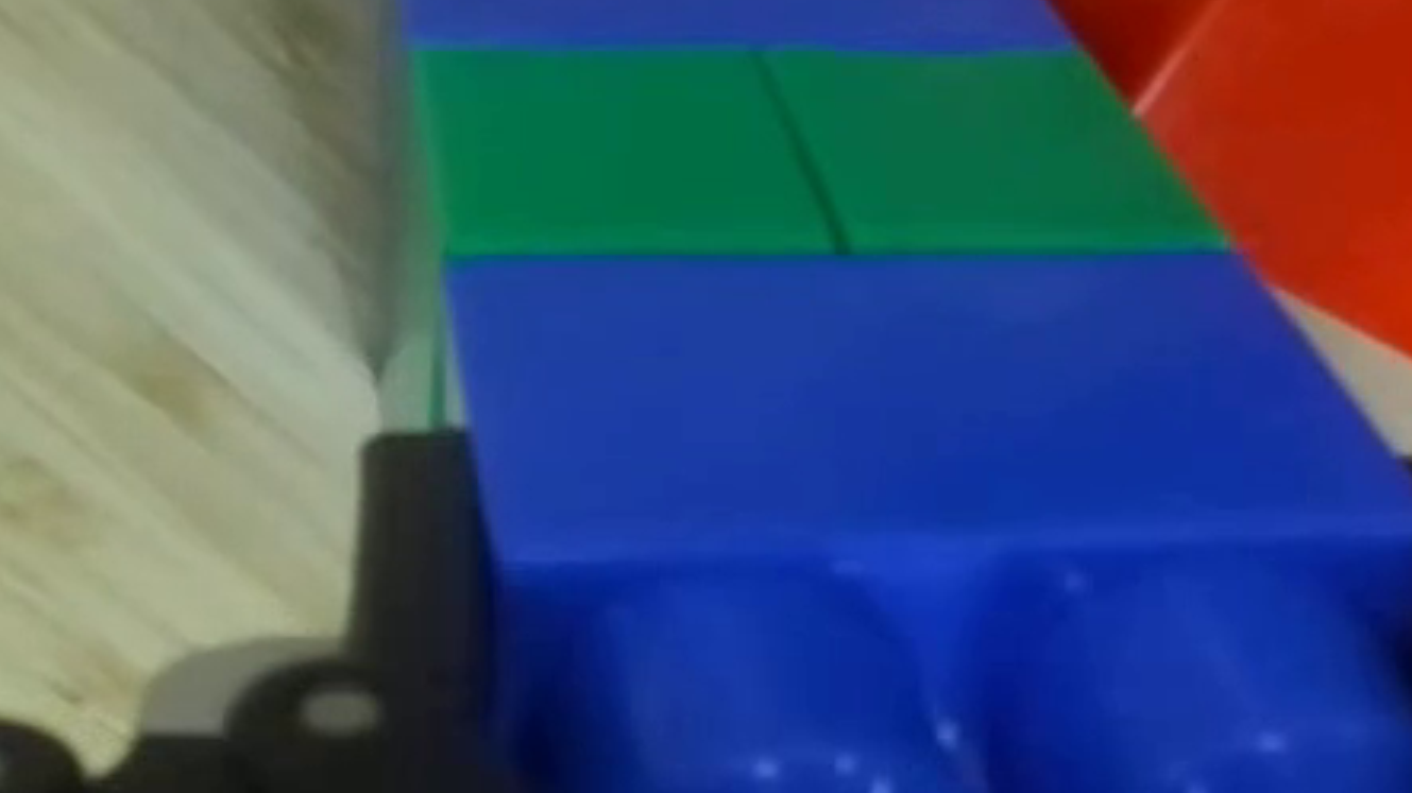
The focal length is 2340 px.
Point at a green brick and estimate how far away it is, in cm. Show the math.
Pixel: (607, 148)
Opposite edges: (422, 153), (798, 149)
Apparent size = √((798 − 422)² + (153 − 149)²) = 376 px
Physical size ≈ 3.1 cm
Distance from the camera = focal length × physical size ÷ apparent size = 2340 × 3.1 ÷ 376 = 19.3 cm
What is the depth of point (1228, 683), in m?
0.14
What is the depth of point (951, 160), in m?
0.19
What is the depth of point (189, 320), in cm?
27.3
